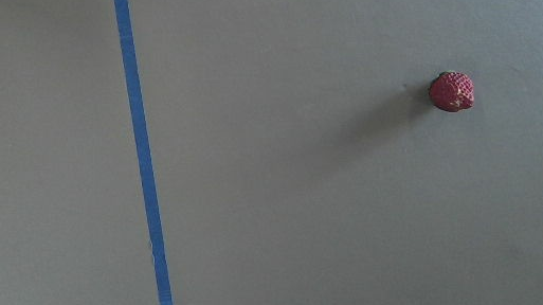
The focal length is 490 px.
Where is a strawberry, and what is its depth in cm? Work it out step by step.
Location: (452, 89)
Edges: (451, 71), (451, 111)
Size in the image = 111 - 71 = 40 px
Real size: about 3.0 cm
Distance = focal length * real size / size in the image = 490 * 3.0 / 40 = 36.8 cm
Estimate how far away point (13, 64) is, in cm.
35.8
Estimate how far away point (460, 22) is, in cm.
38.3
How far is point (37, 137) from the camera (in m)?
0.36
